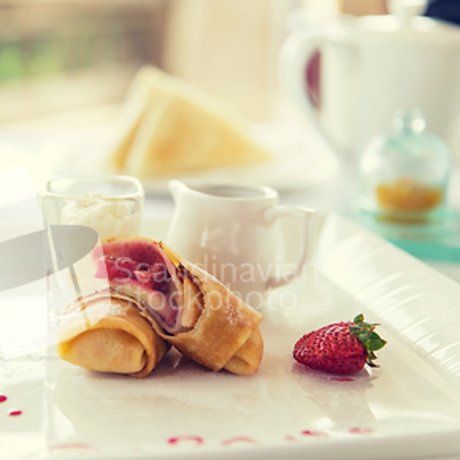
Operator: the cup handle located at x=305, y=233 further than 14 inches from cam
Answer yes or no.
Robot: yes
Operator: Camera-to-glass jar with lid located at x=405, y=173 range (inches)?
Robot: 29.0 inches
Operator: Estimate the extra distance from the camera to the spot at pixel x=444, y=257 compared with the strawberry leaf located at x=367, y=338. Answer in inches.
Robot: 6.8 inches
